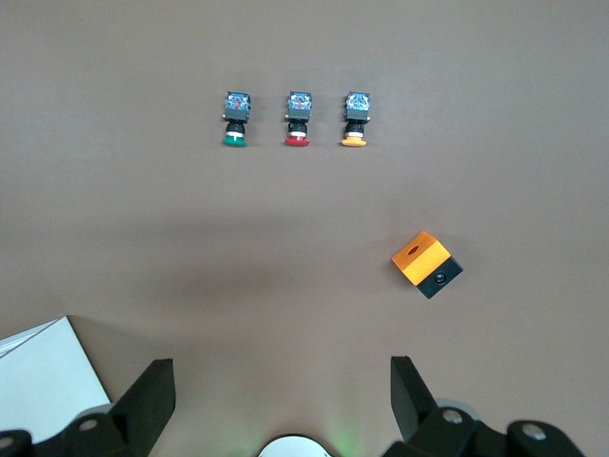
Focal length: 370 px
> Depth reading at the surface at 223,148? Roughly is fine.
About 60 cm.
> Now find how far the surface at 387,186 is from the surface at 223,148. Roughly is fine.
About 28 cm.
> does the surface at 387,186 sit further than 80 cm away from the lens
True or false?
False.
